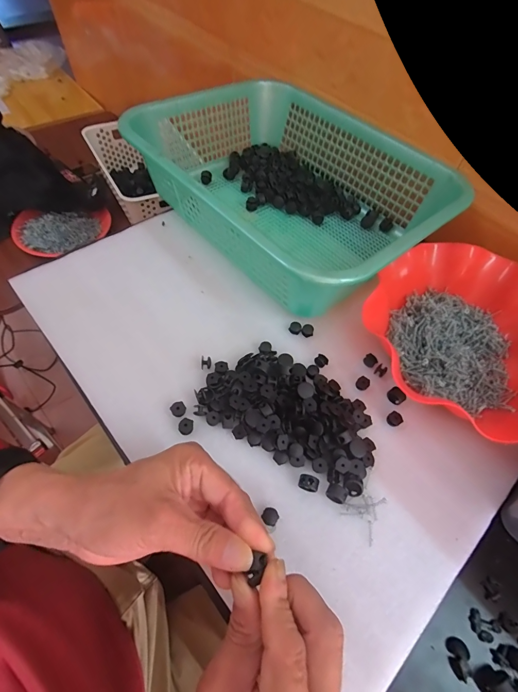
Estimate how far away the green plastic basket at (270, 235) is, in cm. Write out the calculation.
Endpoints: (136, 105), (351, 293)
Actual span ≈ 37.6 cm
Span in the image = √((351 − 136)² + (293 − 105)²) = 286 px
Focal length ≈ 340 px
Depth = focal length × actual span ÷ span in the image = 340 × 37.6 ÷ 286 = 44.7 cm
